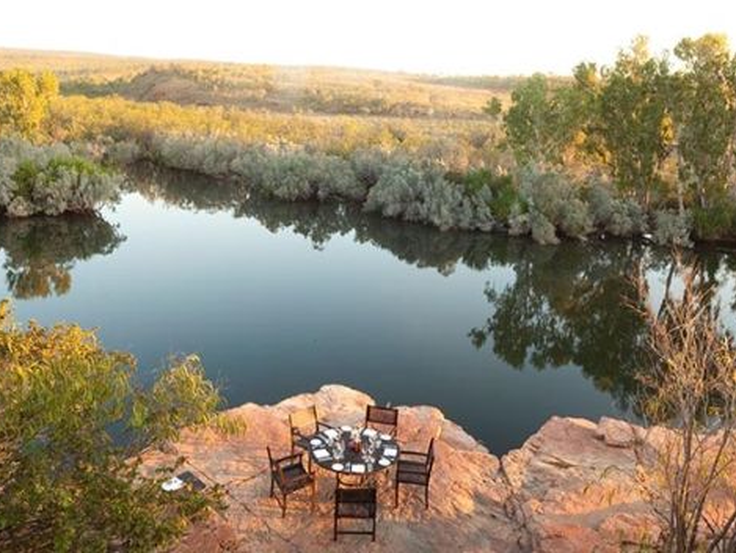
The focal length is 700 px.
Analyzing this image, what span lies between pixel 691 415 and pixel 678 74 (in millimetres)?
28474

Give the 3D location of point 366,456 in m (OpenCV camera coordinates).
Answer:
(-0.02, 3.03, 11.77)

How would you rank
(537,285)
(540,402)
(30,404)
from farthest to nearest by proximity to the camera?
(537,285) > (540,402) > (30,404)

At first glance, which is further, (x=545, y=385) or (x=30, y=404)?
(x=545, y=385)

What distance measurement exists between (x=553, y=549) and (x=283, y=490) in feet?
14.1

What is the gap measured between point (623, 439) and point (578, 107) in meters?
25.5

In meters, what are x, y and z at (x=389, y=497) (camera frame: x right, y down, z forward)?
(0.38, 3.81, 12.09)

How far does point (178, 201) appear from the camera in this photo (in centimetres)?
4120

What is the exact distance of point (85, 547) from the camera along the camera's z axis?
693cm

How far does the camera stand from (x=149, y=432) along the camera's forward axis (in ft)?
30.3

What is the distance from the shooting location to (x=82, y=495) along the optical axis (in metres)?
7.16

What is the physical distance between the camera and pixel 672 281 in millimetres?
29156

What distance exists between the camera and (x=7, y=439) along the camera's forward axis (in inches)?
272

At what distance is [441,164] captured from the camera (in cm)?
4056

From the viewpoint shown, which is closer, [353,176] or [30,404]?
[30,404]

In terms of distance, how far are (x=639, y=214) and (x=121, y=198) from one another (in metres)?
28.2

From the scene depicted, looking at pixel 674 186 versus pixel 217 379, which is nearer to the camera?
pixel 217 379

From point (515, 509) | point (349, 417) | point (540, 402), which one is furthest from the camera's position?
point (540, 402)

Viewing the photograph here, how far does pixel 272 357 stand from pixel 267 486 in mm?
7662

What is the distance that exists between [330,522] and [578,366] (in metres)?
11.6

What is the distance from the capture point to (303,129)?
59.4 metres

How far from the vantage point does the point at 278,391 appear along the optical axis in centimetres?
1760

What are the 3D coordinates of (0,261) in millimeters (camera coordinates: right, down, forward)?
(-14255, -580, 27143)
